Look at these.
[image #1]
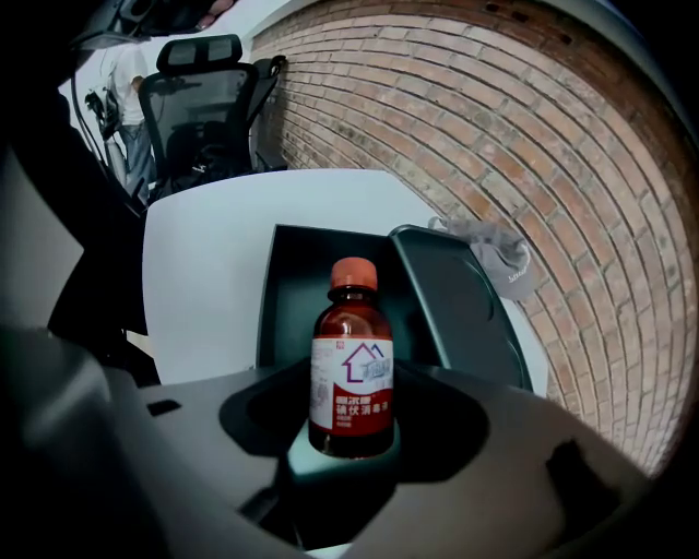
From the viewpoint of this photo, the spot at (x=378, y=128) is 434 mm away.
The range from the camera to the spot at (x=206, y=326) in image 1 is 121 mm.
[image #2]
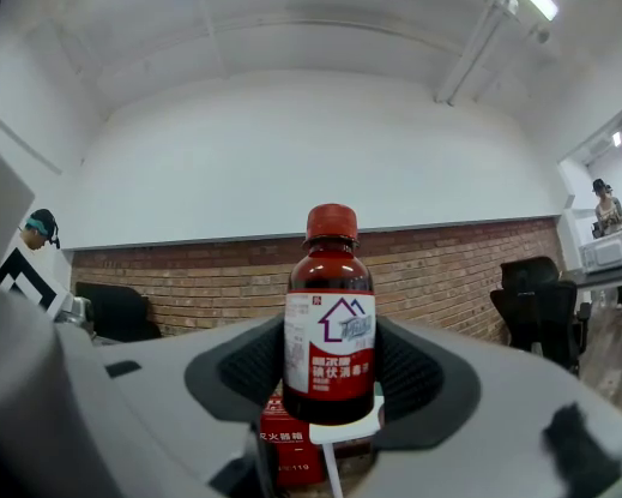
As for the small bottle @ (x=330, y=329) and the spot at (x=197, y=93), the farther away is the spot at (x=197, y=93).
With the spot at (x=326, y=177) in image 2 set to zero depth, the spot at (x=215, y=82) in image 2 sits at 241 mm.
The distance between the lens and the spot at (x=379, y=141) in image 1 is 456 mm.
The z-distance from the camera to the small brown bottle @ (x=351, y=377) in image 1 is 72 mm.
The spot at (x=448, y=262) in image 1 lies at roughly 176 mm from the camera.
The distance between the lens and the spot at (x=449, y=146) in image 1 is 324 mm.
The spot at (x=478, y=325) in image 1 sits 142 mm from the camera.
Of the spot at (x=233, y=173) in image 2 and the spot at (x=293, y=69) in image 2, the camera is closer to the spot at (x=233, y=173) in image 2.
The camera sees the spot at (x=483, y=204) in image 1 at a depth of 332 mm.
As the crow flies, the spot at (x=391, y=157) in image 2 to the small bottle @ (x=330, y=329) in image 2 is 1314 mm.
